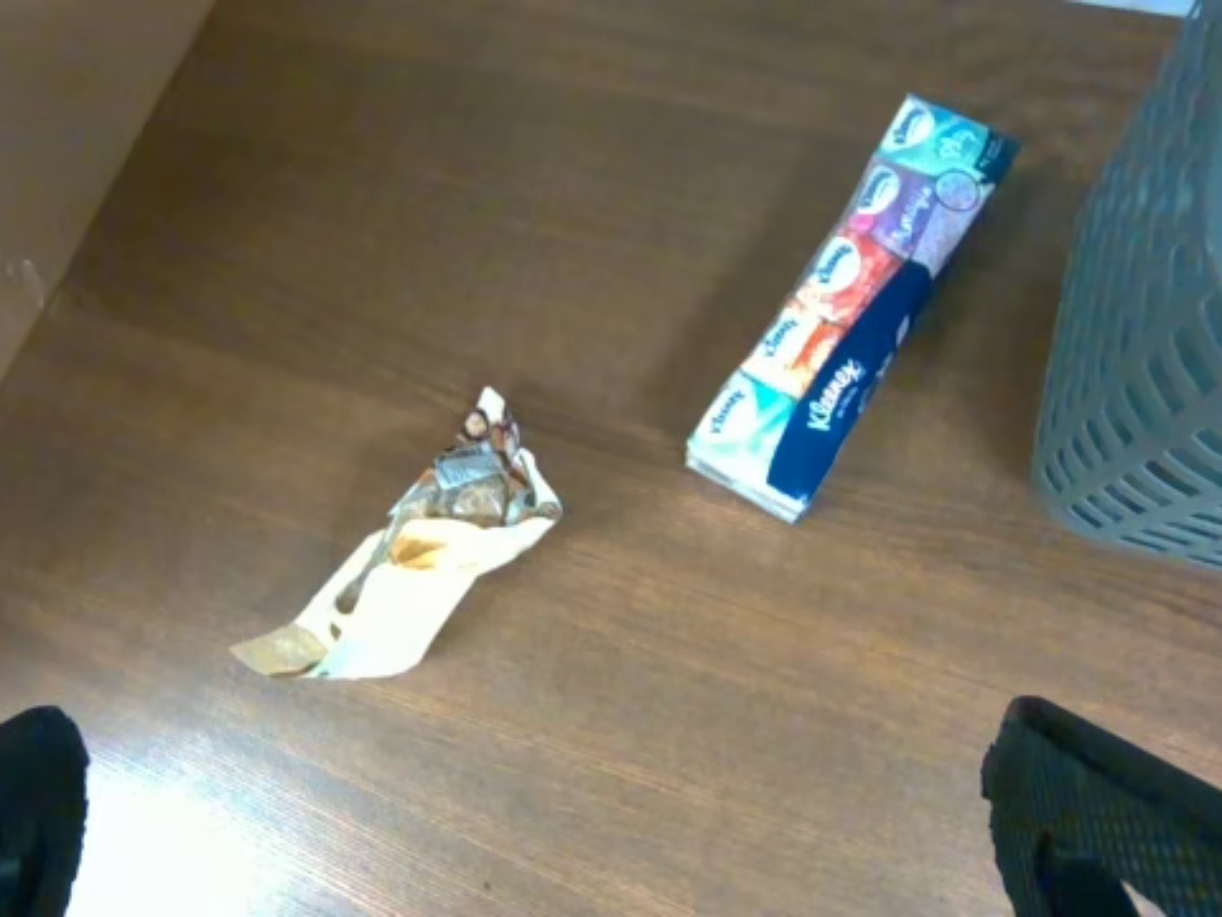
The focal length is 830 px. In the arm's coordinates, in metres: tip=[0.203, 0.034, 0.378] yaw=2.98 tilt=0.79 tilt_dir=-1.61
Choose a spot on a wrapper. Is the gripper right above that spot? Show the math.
Wrapper: pixel (479, 508)
Spot straight below the gripper: (656, 745)
Offset right in the image ≈ -0.092 m
Offset up in the image ≈ 0.122 m
Image right, in the arm's axes = (cos(yaw), sin(yaw)) = (cos(2.98), sin(2.98)) = (-0.987, 0.161)
Image up, in the arm's axes = (-sin(yaw), cos(yaw)) = (-0.161, -0.987)
Move = offset right × image right + offset up × image up = -0.092 × (-0.987, 0.161) + 0.122 × (-0.161, -0.987) = (0.071, -0.135) m
New position = tip + move = (0.203, 0.034) + (0.071, -0.135) = (0.274, -0.101) m
Distance to move = √(0.071² + (-0.135)²) = 0.153 m
Lined up (within 0.02 m)? 0.153 ≥ 0.02, so no
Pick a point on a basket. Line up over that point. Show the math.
Basket: pixel (1210, 462)
Spot straight below the gripper: (656, 745)
Offset right in the image ≈ 0.205 m
Offset up in the image ≈ 0.098 m
Image right, in the arm's axes = (cos(yaw), sin(yaw)) = (cos(2.98), sin(2.98)) = (-0.987, 0.161)
Image up, in the arm's axes = (-sin(yaw), cos(yaw)) = (-0.161, -0.987)
Move = offset right × image right + offset up × image up = 0.205 × (-0.987, 0.161) + 0.098 × (-0.161, -0.987) = (-0.218, -0.064) m
New position = tip + move = (0.203, 0.034) + (-0.218, -0.064) = (-0.015, -0.030) m
Distance to move = √((-0.218)² + (-0.064)²) = 0.227 m
Lined up before moving (within 0.02 m)? 0.227 ≥ 0.02, so no
